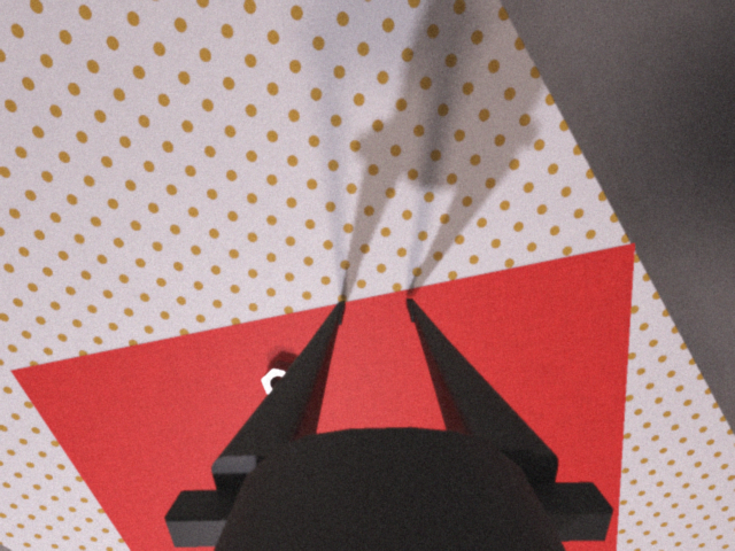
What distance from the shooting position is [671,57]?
26.21 inches

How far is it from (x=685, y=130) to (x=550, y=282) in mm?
971

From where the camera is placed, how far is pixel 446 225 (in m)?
0.158

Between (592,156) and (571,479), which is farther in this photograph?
(592,156)

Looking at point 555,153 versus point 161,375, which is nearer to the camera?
point 555,153

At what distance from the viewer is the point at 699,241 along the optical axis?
2.600 feet

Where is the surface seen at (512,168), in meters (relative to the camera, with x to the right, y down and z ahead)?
(0.080, -0.059, 0.150)

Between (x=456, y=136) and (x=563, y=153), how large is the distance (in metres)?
0.059

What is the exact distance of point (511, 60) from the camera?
13.6 cm

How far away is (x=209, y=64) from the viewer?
5.31 inches

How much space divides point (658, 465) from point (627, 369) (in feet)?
0.324

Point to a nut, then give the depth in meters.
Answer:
(276, 370), 0.171 meters

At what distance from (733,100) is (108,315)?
129.2 cm

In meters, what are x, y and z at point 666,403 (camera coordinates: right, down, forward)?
(0.213, 0.091, 0.195)

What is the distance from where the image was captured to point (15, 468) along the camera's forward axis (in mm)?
203

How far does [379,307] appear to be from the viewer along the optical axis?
0.171m

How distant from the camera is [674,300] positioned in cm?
84.2
